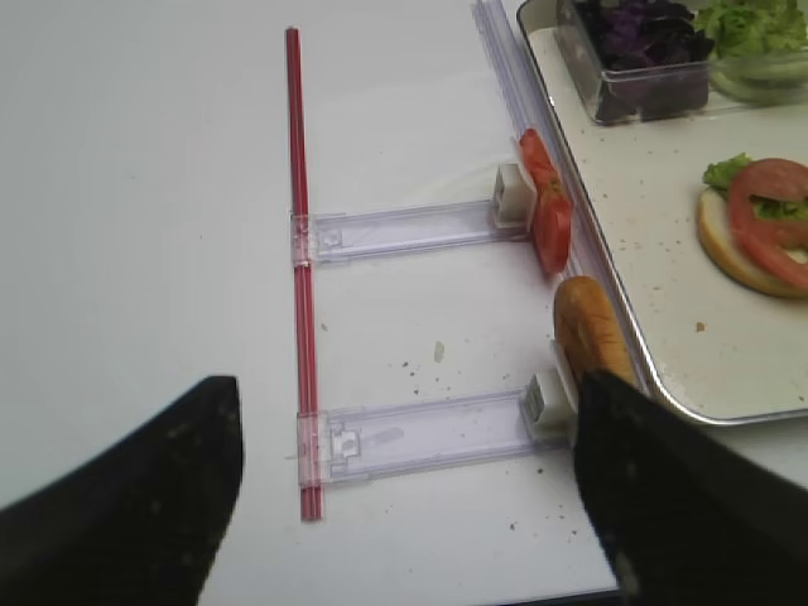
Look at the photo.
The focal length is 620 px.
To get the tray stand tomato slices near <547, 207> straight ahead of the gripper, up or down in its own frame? Down
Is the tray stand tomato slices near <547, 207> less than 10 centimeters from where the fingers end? No
